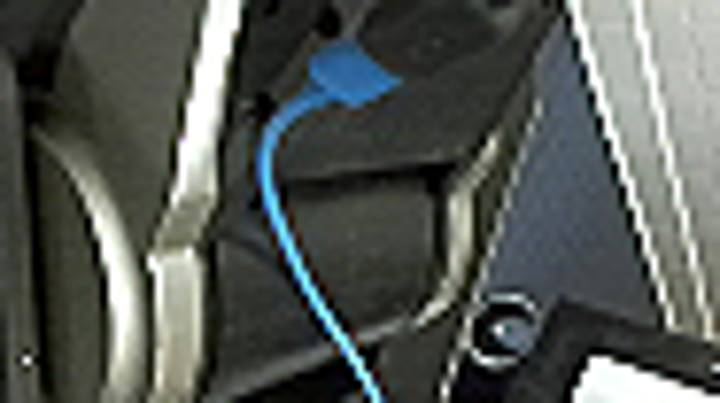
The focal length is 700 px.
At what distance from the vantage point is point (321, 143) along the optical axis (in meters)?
0.22

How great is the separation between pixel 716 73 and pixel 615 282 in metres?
0.68

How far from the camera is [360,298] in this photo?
0.946 feet

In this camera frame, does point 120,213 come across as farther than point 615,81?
No

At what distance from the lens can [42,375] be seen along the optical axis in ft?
0.84

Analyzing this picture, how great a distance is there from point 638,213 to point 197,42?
1627 millimetres

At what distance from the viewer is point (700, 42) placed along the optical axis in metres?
1.13

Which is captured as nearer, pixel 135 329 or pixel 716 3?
pixel 135 329

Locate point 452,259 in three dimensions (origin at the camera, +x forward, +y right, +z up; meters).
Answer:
(0.328, 0.044, -0.028)

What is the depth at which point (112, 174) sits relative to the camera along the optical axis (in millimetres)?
219

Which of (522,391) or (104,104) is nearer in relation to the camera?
(104,104)

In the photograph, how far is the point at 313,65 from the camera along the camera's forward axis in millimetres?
160

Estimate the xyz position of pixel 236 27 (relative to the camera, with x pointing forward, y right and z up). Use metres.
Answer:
(0.199, -0.034, 0.048)

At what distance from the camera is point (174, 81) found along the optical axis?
0.664ft

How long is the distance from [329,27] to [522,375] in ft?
3.28

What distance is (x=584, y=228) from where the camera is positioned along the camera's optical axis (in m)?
1.52

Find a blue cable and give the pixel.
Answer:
(329, 321)

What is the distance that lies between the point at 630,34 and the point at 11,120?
1.15 metres
